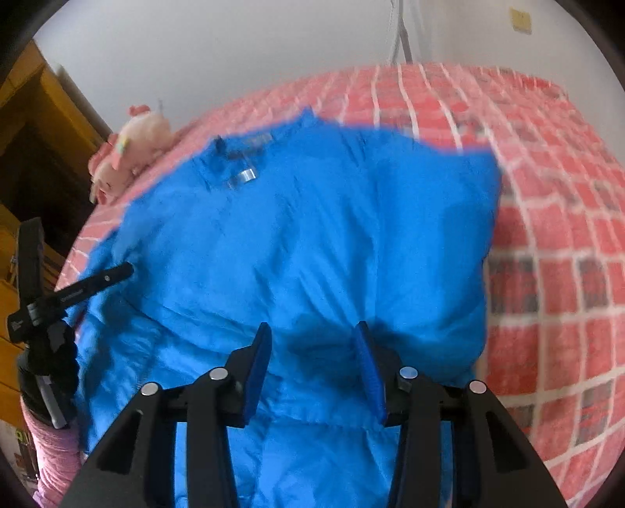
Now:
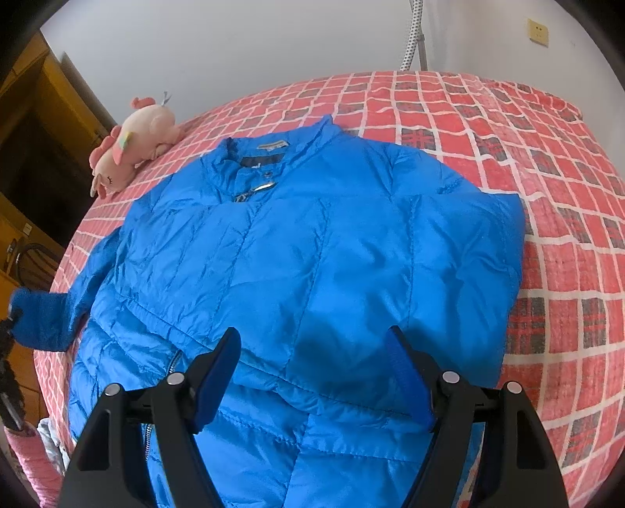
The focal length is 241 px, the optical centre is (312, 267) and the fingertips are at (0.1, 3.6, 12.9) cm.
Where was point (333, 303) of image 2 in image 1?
[305, 267]
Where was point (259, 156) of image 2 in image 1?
[245, 149]
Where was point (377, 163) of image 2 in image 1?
[352, 143]
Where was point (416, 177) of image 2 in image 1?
[388, 149]
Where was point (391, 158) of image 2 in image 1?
[365, 136]
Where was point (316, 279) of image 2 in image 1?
[291, 247]
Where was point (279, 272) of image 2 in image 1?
[255, 243]
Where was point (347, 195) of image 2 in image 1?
[323, 173]
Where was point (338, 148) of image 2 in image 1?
[316, 135]
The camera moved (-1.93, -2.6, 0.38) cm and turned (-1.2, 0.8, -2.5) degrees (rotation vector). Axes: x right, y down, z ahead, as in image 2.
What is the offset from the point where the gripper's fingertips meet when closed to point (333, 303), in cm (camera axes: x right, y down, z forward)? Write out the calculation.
In image 1: (305, 267)
Lens distortion: small
Corrected for the turn = (305, 267) rotated by (1.2, -0.8, 2.5) degrees = (302, 262)
Disparity in y = 262 − 303 = -41 px
Pixels from centre = 262 − 267 = -5 px
Depth = (focal length × move down − pixels from centre × move ahead) ÷ disparity = (241 × (-2.6) − (-5) × 0.38) ÷ (-41) = (-626.6 − (-1.9)) ÷ (-41) = -624.7 ÷ (-41) = 15.2 cm
Right of the camera = (x − centre x) × depth ÷ focal length = (333 − 312) × 15.2 ÷ 241 = 1.3 cm
Down from the camera = (y − centre y) × depth ÷ focal length = (303 − 267) × 15.2 ÷ 241 = 2.3 cm
Offset = (right, down, depth) − fingertips = (1.3, 2.3, 15.2) − (0.1, 3.6, 12.9) = (1.2, -1.3, 2.3) cm
Between the fingers? no
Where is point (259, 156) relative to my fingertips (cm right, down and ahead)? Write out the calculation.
In image 1: (245, 149)
Lens distortion: too large to triangulate
Estimated depth ≈ 27.2 cm
Right of the camera ≈ -6.6 cm
Down from the camera ≈ -13.7 cm
Offset = (right, down, depth) − fingertips = (-6.6, -13.7, 27.2) − (0.1, 3.6, 12.9) = (-6.7, -17.3, 14.3) cm
Between the fingers? no
